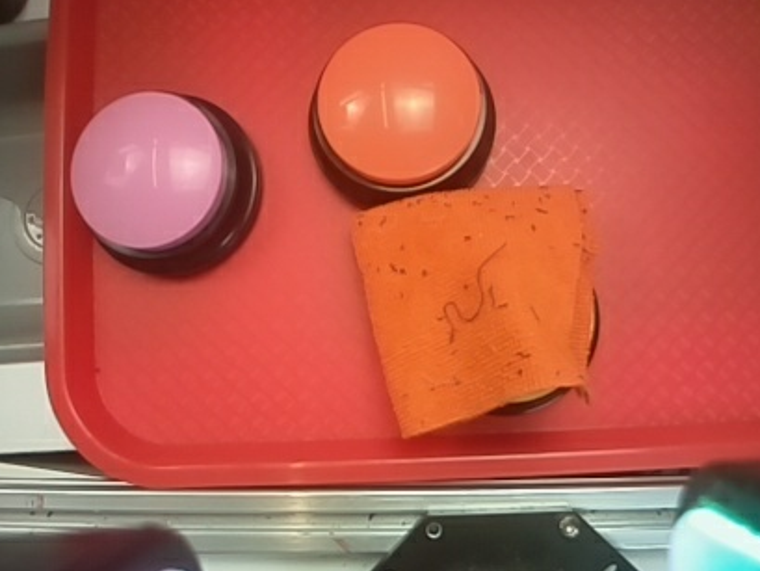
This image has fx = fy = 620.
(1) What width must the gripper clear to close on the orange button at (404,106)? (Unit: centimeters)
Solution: 7.6 centimetres
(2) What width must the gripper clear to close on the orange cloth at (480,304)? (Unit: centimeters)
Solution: 9.5 centimetres
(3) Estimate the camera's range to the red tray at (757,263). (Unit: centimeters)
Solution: 29.6 centimetres
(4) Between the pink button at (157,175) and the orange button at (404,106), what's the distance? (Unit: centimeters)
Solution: 11.3 centimetres
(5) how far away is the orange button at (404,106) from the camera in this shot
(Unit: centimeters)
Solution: 26.2 centimetres
